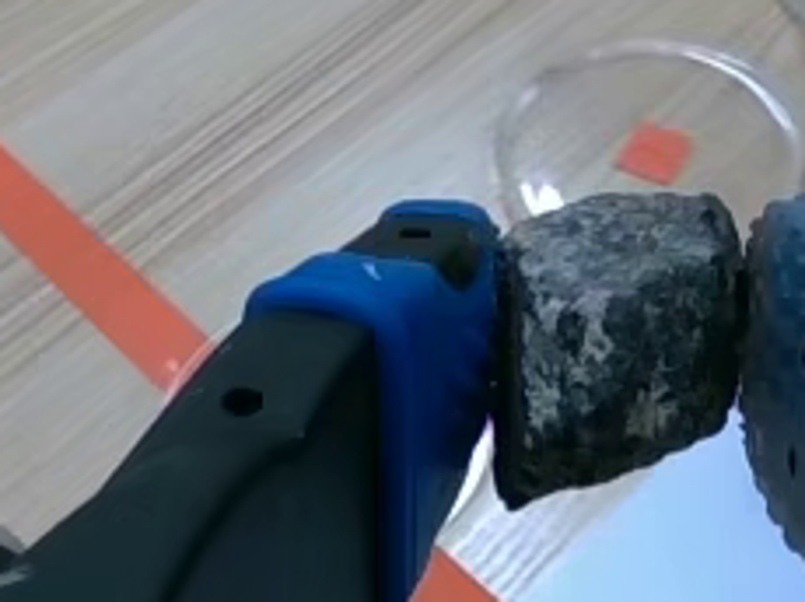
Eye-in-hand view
Operator: Is the grey-brown speckled mineral at (621, 285) more than 1 cm in width?
Robot: yes
Operator: Can you tell how far the grey-brown speckled mineral at (621, 285) is from the camera?
Robot: Around 13.5 cm.
